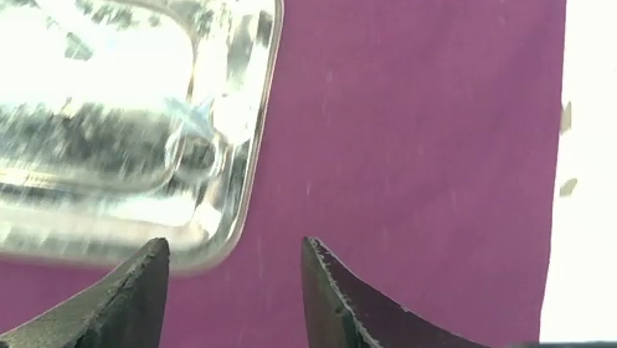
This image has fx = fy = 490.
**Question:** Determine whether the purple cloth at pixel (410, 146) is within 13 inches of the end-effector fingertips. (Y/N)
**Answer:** Y

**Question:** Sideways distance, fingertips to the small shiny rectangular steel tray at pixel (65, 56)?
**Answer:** For the small shiny rectangular steel tray: 3 inches to the left.

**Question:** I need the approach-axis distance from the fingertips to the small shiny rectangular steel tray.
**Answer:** 4 inches in the pointing direction.

